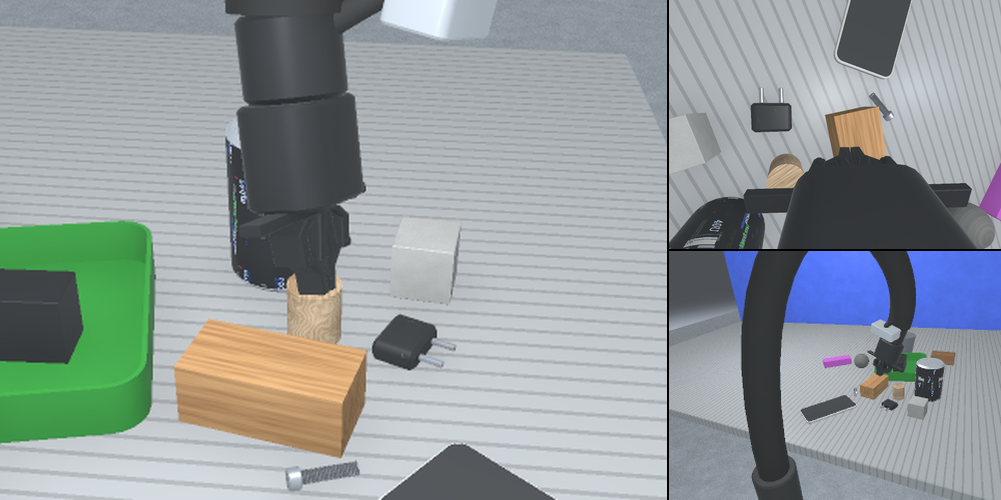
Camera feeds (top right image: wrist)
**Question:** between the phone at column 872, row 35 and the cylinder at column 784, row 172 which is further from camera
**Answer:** phone

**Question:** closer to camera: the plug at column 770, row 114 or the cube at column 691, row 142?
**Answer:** cube

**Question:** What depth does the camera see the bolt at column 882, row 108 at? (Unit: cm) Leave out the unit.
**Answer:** 22.2

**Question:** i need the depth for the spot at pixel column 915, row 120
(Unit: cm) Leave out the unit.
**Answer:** 24.7

